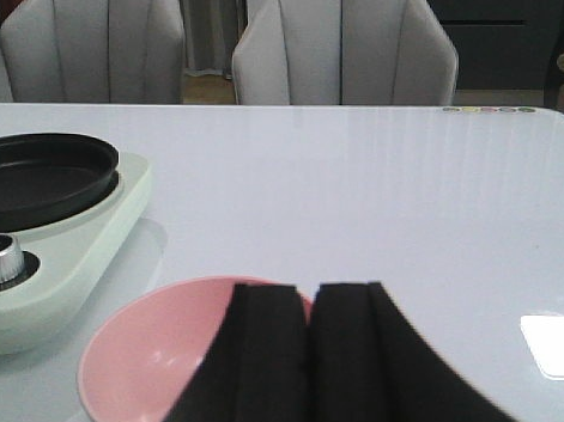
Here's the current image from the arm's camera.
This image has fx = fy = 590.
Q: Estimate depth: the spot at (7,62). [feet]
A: 4.9 ft.
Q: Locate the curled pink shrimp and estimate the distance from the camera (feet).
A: No curled pink shrimp visible.
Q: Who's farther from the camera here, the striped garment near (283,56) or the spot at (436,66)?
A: Not in this picture.
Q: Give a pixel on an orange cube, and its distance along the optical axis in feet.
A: Not visible.
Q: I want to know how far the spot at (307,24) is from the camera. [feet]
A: 4.4 ft.
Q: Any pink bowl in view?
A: Yes.
